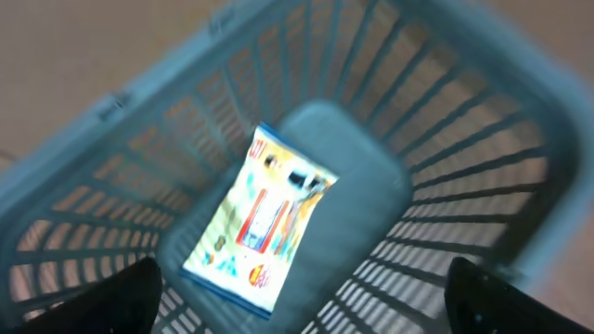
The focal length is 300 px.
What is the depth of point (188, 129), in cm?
29.4
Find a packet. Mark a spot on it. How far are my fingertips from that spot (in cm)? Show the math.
Where the fingertips would meet: at (295, 274), depth ≈ 9.5 cm
Packet: at (238, 263), depth ≈ 40.7 cm
Forward = object depth - fingertip depth = 40.7 - 9.5 = 31.2 cm
Right of the fingertips ≈ -8.0 cm
Down from the fingertips ≈ 9.5 cm
Distance = sqrt(forward^2 + right^2 + down^2) = sqrt(31.2^2 + (-8.0)^2 + 9.5^2) = 33.6 cm
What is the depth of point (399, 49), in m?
0.32
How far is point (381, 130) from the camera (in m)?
0.44
